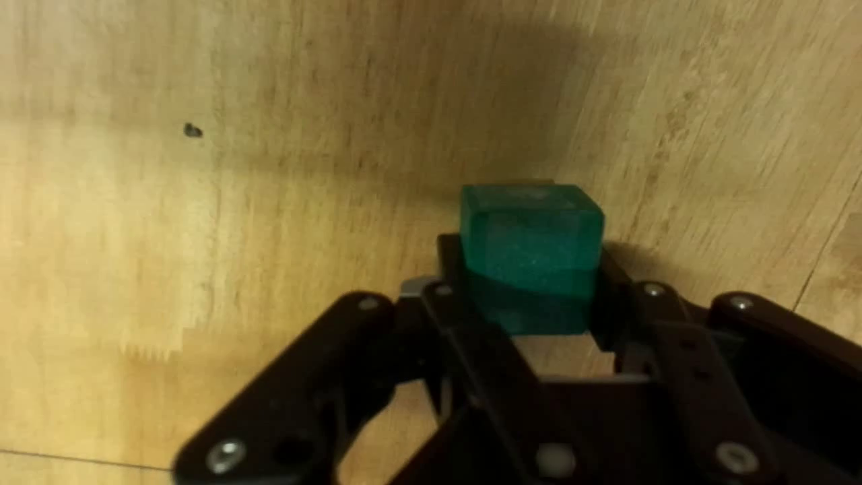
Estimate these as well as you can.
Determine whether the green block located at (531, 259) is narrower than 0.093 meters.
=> Yes.
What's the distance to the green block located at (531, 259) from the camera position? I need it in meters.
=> Somewhere near 0.140 meters.
